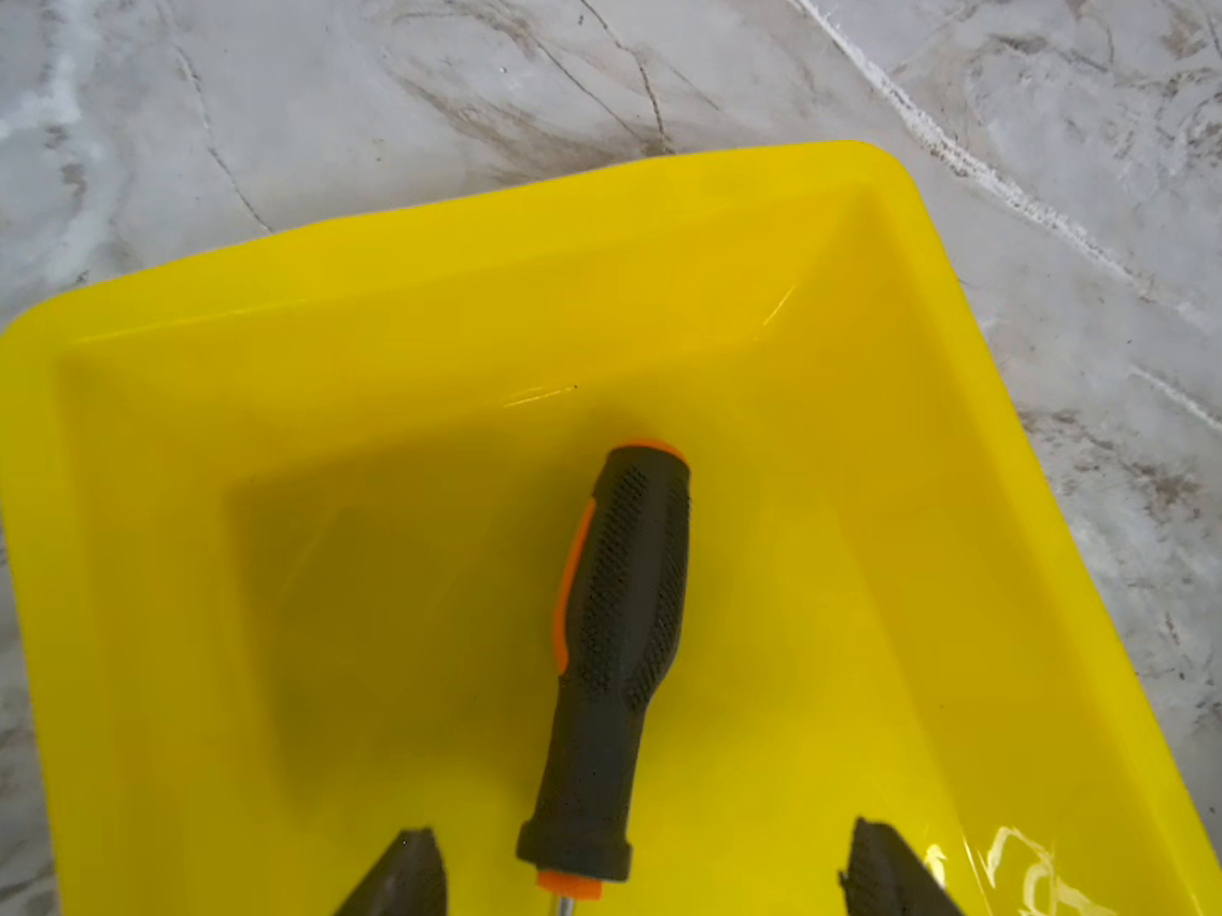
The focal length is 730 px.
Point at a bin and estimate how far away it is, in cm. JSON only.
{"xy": [416, 252], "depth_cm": 14.0}
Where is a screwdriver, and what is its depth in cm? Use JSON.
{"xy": [623, 620], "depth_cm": 16.4}
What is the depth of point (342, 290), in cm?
13.6
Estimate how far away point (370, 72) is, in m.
0.233
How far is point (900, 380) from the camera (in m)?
0.168
